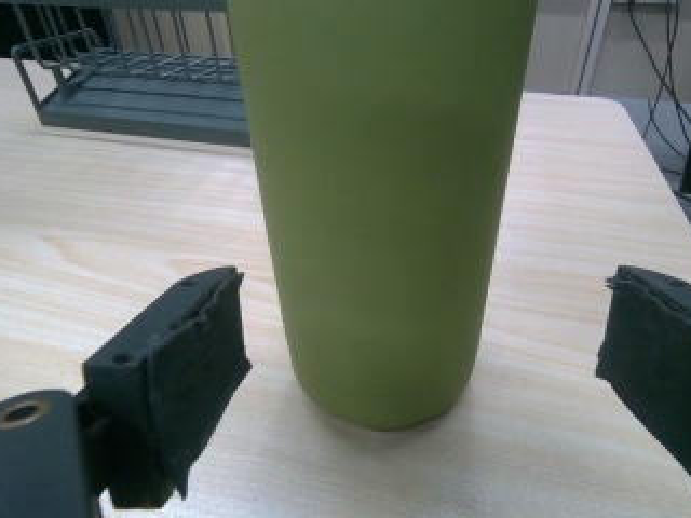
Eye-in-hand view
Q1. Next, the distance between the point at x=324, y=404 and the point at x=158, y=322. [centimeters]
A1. 10.0 cm

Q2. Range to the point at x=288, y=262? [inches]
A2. 5.3 in

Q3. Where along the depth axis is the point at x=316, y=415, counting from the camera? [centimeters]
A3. 17.0 cm

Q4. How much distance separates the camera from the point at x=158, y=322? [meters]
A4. 0.076 m

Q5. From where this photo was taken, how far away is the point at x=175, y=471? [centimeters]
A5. 7.4 cm

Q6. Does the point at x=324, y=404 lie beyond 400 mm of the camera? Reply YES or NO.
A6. NO

